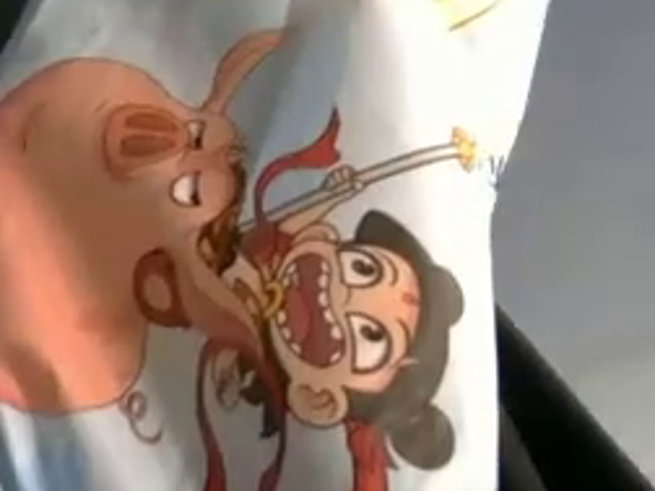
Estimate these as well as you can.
Depth of pixel <276, 344> from the viewer?
Options: 0.076 m | 0.152 m
=> 0.076 m
Does pixel <209, 409> fall at a range of less than 0.03 m from the camera?
Options: No | Yes
=> No
Say which is nearer to the lens: pixel <534, 266> or pixel <391, 396>.
Options: pixel <534, 266> | pixel <391, 396>
=> pixel <391, 396>
Which object has the greater depth, pixel <554, 292> or pixel <271, 307>?
Options: pixel <271, 307> | pixel <554, 292>
=> pixel <554, 292>
What depth does the camera see pixel <16, 261> at?
Options: 0.021 m | 0.082 m | 0.011 m | 0.042 m
=> 0.082 m
How far are pixel <209, 409> and pixel <16, 261> from each other?
Options: 0.052 m | 0.025 m
=> 0.025 m
